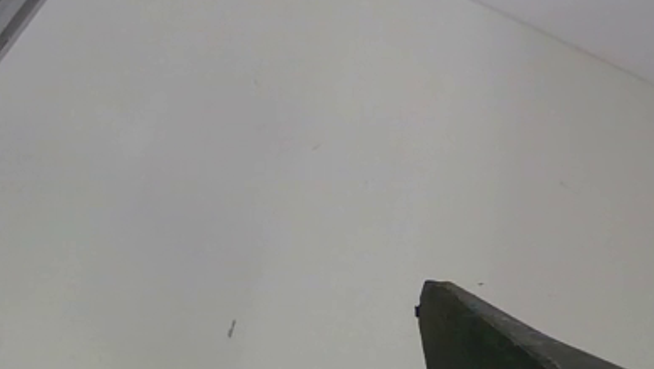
As the crow flies, the surface at (x=636, y=231) to the surface at (x=434, y=352) is 54 centimeters.
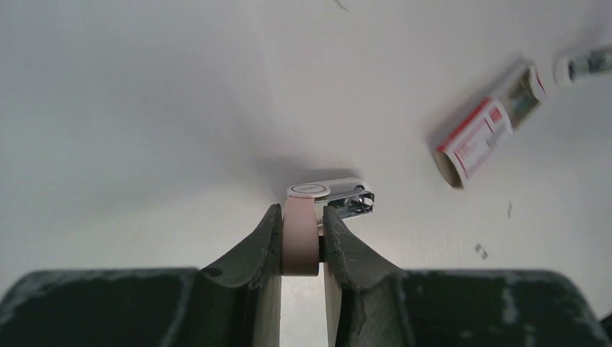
As the crow flies, the surface at (x=88, y=261) to the surface at (x=28, y=232) is 3 centimeters.
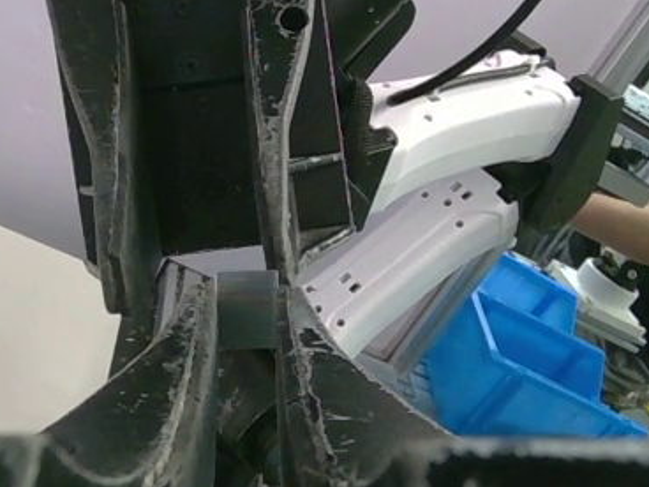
As the crow flies, the surface at (x=537, y=164) to the surface at (x=559, y=401) is 39 centimeters.
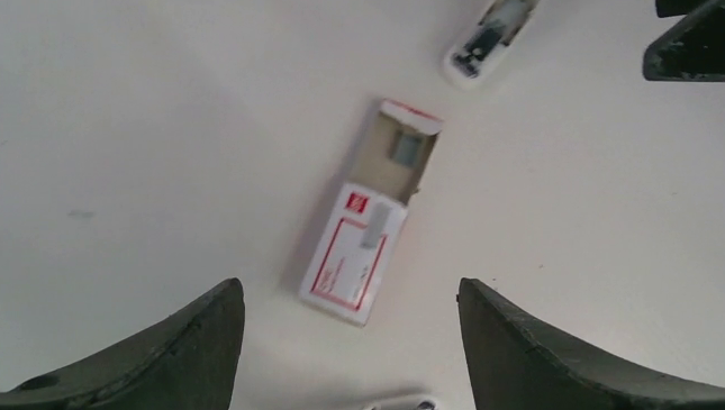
As the crow flies, the surface at (x=382, y=317) to the surface at (x=146, y=109) is 18 centimeters.
